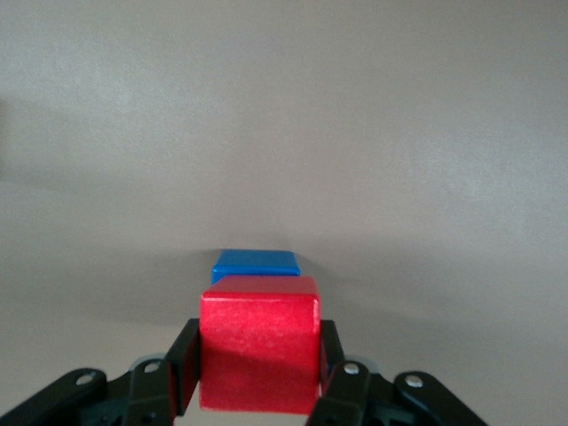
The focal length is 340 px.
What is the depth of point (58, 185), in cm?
22.4
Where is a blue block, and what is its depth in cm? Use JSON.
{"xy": [233, 262], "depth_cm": 20.1}
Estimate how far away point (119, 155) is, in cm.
22.4
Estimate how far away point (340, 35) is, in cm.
22.4
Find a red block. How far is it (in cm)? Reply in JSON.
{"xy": [259, 321], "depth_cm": 14.1}
